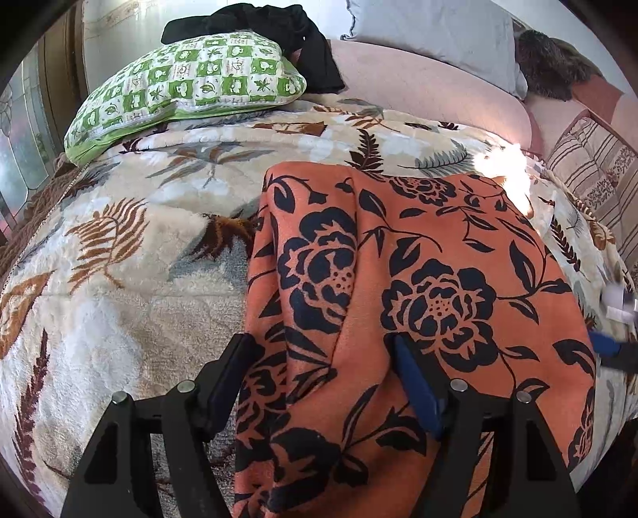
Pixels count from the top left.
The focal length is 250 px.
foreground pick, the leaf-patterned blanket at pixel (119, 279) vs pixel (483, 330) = pixel (483, 330)
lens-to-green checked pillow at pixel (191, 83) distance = 0.28 metres
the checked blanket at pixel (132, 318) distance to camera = checked blanket not visible
